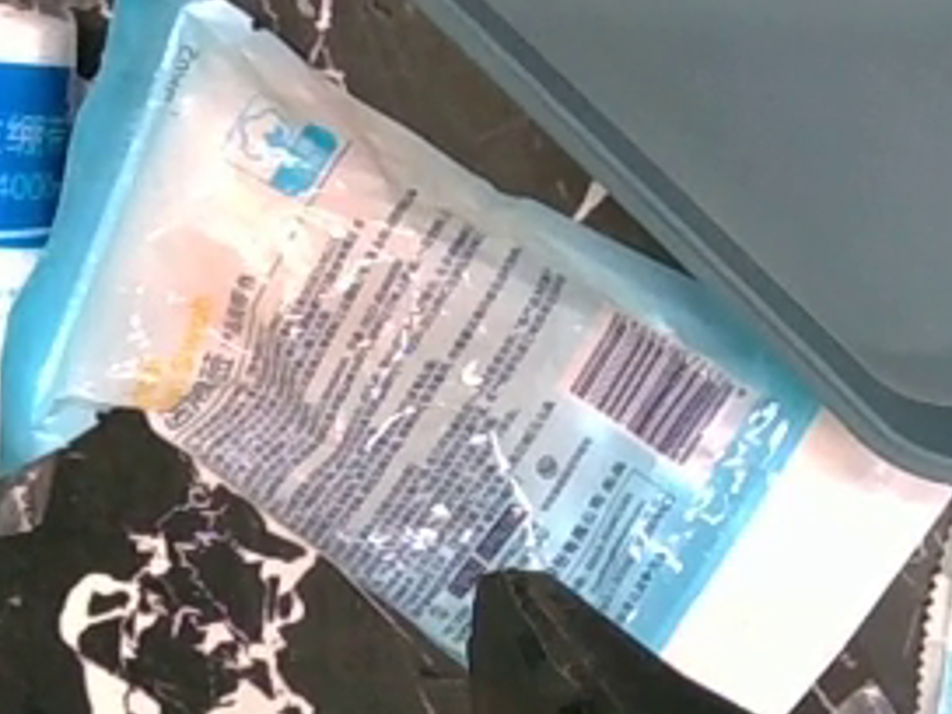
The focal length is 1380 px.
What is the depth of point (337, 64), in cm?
24.8
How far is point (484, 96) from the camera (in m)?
0.24
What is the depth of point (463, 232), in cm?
23.5
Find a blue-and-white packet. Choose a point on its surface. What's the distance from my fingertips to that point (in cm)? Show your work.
Where the fingertips would meet: pixel (218, 595), depth ≈ 14.9 cm
Blue-and-white packet: pixel (456, 390), depth ≈ 23.3 cm
Forward = object depth − fingertip depth = 23.3 − 14.9 = 8.4 cm
Right of the fingertips ≈ 3.6 cm
Down from the fingertips ≈ -2.5 cm
Total distance = √(forward² + right² + down²) = √(8.4² + 3.6² + (-2.5)²) = 9.5 cm
